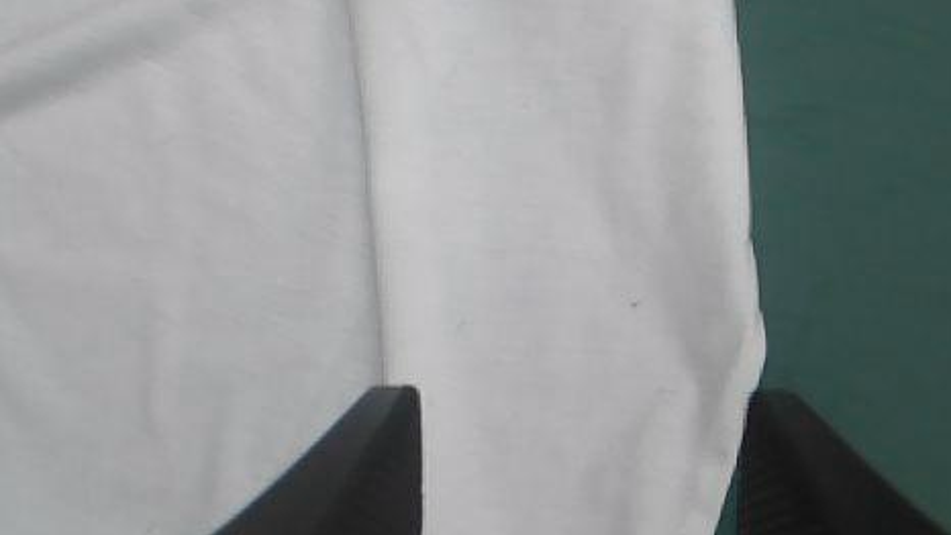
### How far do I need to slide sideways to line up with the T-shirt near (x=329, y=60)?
Left by 78 mm.

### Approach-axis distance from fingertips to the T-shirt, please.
Approximately 213 mm.

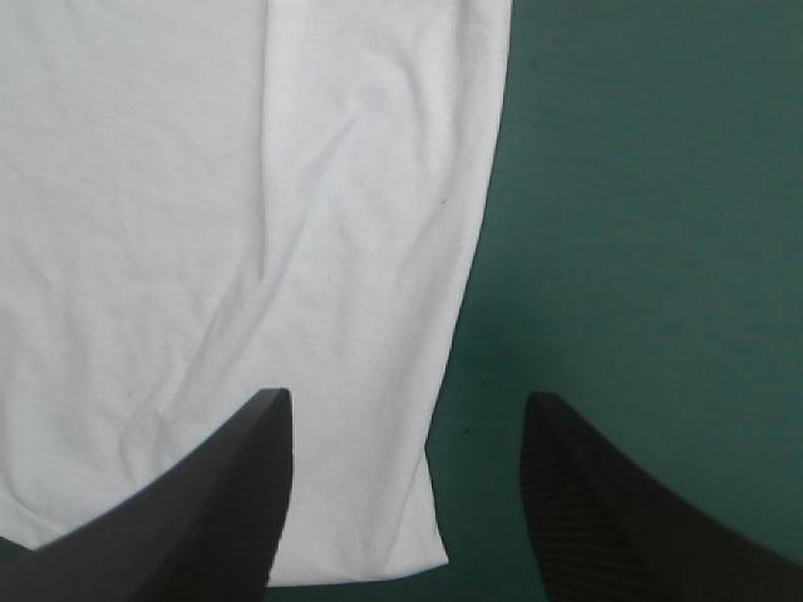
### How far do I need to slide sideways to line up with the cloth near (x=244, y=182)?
Left by 80 mm.

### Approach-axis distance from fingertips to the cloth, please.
Approximately 204 mm.

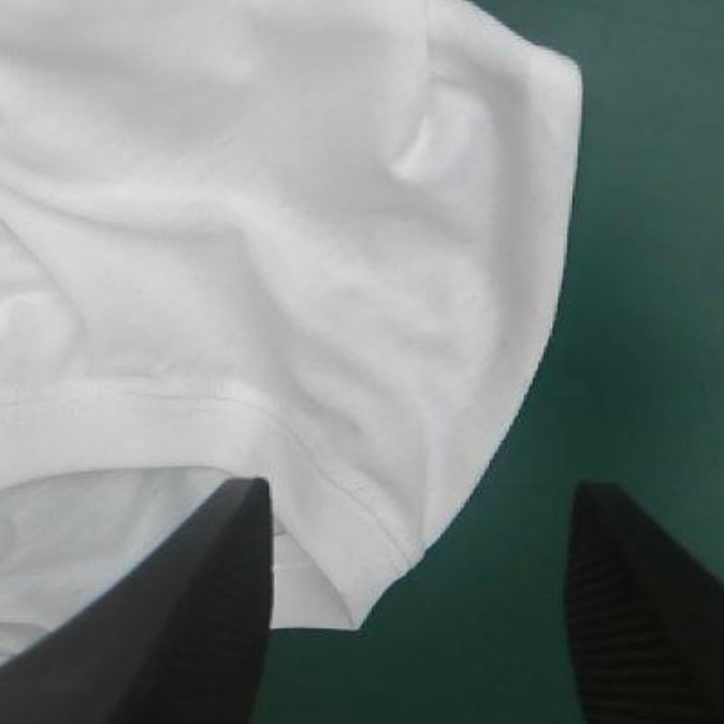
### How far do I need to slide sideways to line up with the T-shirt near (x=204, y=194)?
Left by 56 mm.

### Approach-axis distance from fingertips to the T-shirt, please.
Approximately 128 mm.

